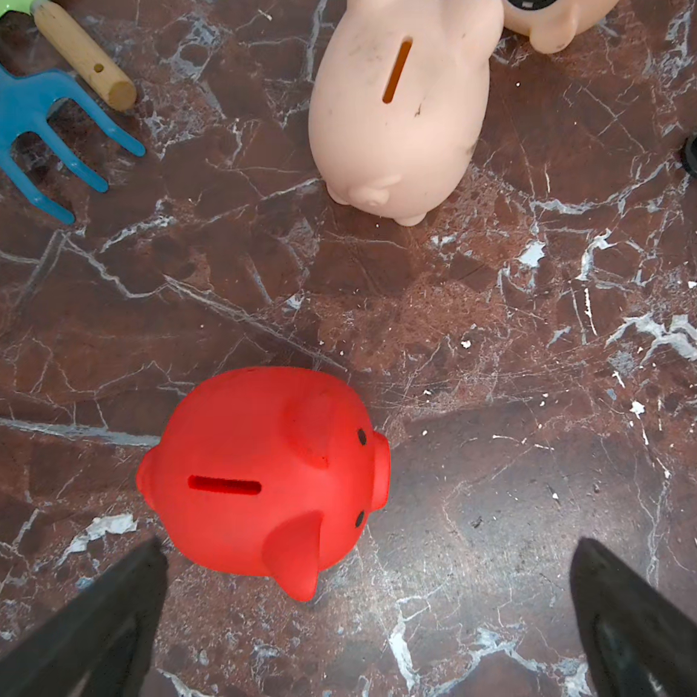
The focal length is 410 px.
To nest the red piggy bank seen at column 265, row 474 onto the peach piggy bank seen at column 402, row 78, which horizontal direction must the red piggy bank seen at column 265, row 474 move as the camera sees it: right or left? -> Right
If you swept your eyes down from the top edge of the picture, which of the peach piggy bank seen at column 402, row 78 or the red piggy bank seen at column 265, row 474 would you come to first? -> The peach piggy bank
